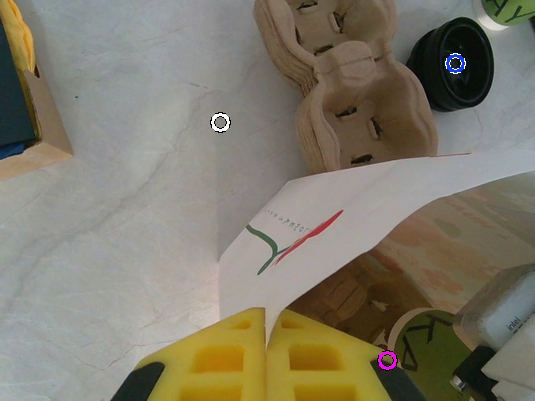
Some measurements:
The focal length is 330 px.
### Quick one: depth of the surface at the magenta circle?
2.5 inches.

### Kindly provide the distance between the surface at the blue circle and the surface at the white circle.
10.4 inches.

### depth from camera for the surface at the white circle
13.0 inches.

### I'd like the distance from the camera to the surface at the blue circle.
13.9 inches.

